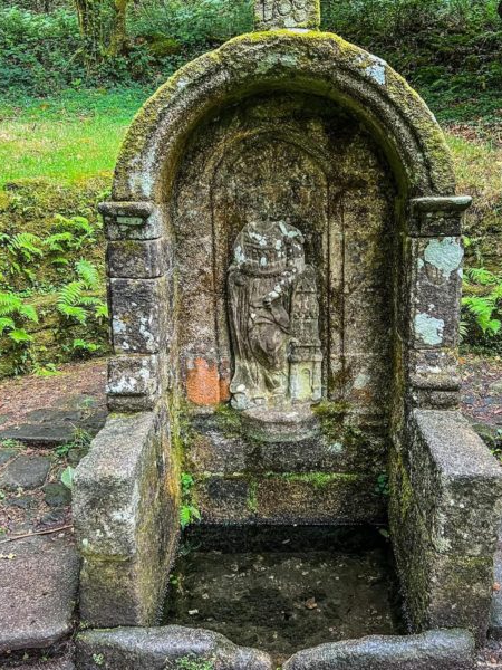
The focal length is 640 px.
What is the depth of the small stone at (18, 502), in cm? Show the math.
Endpoints: (5, 503), (35, 501)
Real span ≈ 22.2 cm
Apparent span = √((35 − 5)² + (503 − 501)²) = 30 px
Distance from the camera = focal length × real span / apparent span = 640 × 22.2 / 30 = 473.6 cm
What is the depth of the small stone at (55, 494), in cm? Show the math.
Endpoints: (44, 494), (71, 494)
Real span ≈ 20.0 cm
Apparent span = 71 − 44 = 27 px
Distance from the camera = focal length × real span / apparent span = 640 × 20.0 / 27 = 474.1 cm
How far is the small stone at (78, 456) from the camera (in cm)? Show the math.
Endpoints: (84, 448), (69, 464)
Real span ≈ 17.8 cm
Apparent span = √((84 − 69)² + (464 − 448)²) = 22 px
Distance from the camera = focal length × real span / apparent span = 640 × 17.8 / 22 = 517.8 cm
